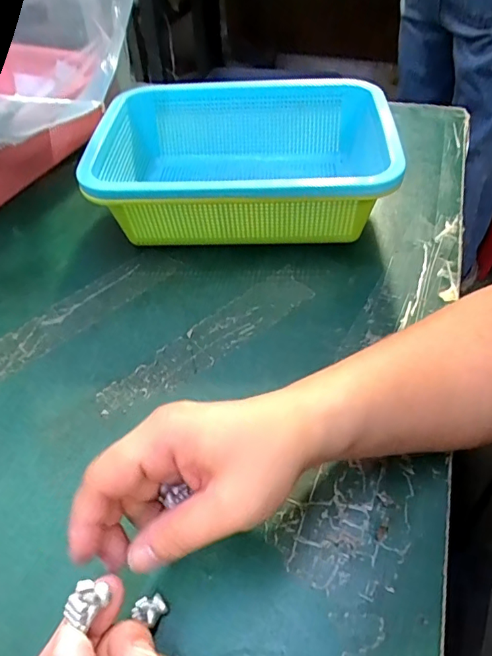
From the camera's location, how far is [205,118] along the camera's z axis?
1.671 feet

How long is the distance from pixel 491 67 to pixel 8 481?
125.8cm

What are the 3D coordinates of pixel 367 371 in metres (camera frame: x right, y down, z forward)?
(0.066, 0.024, 0.266)

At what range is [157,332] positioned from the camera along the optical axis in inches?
15.31

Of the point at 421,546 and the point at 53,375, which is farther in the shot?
the point at 53,375

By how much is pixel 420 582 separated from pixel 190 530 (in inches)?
5.24

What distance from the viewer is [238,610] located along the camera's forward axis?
0.838 feet

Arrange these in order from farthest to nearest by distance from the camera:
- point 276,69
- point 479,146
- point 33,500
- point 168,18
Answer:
point 276,69 → point 168,18 → point 479,146 → point 33,500

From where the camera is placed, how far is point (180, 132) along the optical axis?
0.518 m

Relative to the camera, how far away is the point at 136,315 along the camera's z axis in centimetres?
40.4

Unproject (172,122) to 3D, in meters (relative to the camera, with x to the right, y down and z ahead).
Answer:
(-0.077, -0.216, 0.512)

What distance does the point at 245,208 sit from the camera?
15.80 inches

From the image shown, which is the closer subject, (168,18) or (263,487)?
(263,487)

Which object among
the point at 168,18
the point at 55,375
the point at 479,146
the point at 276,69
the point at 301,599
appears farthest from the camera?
the point at 276,69

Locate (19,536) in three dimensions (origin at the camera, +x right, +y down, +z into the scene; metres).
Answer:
(-0.133, 0.123, 0.287)

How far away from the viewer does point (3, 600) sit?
0.869ft

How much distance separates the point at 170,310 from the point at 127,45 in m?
1.500

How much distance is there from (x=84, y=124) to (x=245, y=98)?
7.39 inches

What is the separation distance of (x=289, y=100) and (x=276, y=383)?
31.2cm

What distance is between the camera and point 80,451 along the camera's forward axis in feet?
1.053

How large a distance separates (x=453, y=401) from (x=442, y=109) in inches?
19.47

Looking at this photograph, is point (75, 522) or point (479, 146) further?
point (479, 146)

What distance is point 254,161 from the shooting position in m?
0.528
